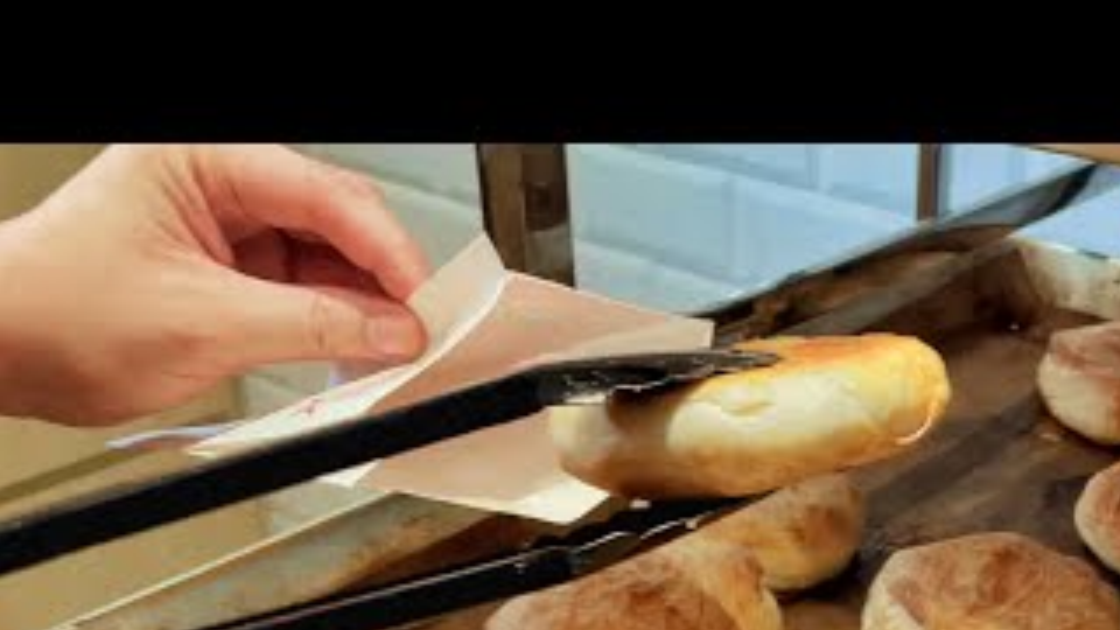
- From this vantage point, how far off is the spot at pixel x=754, y=463? Roughly is fine. Answer in a sentence.
- The z-distance from the camera to the spot at pixel x=754, y=463 is 63 cm.
- How far is the golden brown bun near x=761, y=421 from me, looking through this camera? Roughly is fine. Answer in a sentence.
- The z-distance from the camera to the golden brown bun near x=761, y=421 is 63 cm.
- Roughly how far is the golden brown bun near x=761, y=421 from the spot at pixel x=925, y=582 in the actual scene? Roughly is fine. Answer in a sentence.
- Measured in 3D, the distance from the golden brown bun near x=761, y=421 to the spot at pixel x=925, y=582 is 23 cm.
- Which has the larger distance to the camera, the spot at pixel x=638, y=414 or the spot at pixel x=197, y=187? Answer in a sentence.
- Ranking the spot at pixel x=638, y=414 and the spot at pixel x=197, y=187 by depth, the farther comes out as the spot at pixel x=197, y=187.
- Need depth of the spot at pixel x=925, y=582 from the camera. Roughly is fine. Answer in a sentence.
- In this image, the depth of the spot at pixel x=925, y=582 is roughly 85 cm.
- How far is it from the spot at pixel x=754, y=463 over to the spot at pixel x=638, y=414? Roughly is fine. Answer in a sentence.
- A string stretched from the spot at pixel x=754, y=463 to the spot at pixel x=638, y=414 would measure 3 cm.
